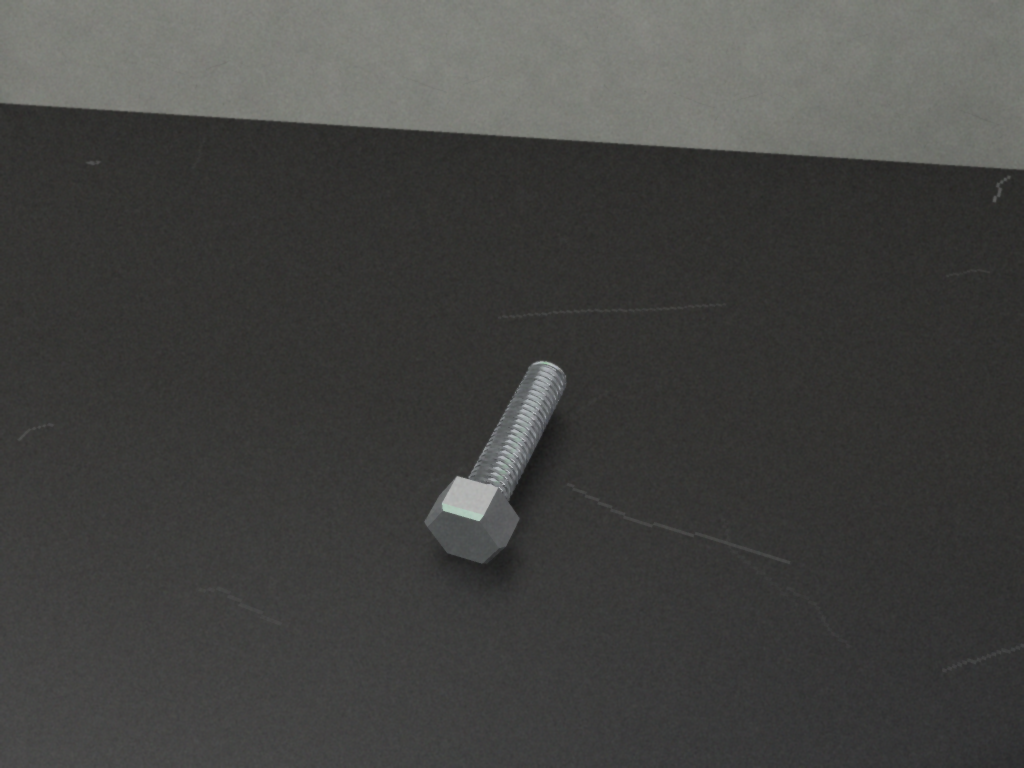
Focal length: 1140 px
1. Depth difference? the spot at (834, 110) vs. the bolt near (483, 498). Measure in centimeters. Digits only.
8.3
2. Depth difference? the spot at (568, 286) vs. the spot at (127, 701). Measure in centimeters. Digits only.
6.9
3. Depth difference? the spot at (918, 133) vs. the spot at (434, 613). Measure in centimeters. Digits only.
8.4
4. What's the as-the-crow-flies distance from the bolt near (483, 498) to the spot at (918, 133)? Measure in centimeters. Digits only.
15.1
5. depth of the spot at (264, 5)
Measure in centimeters. Digits only.
26.9
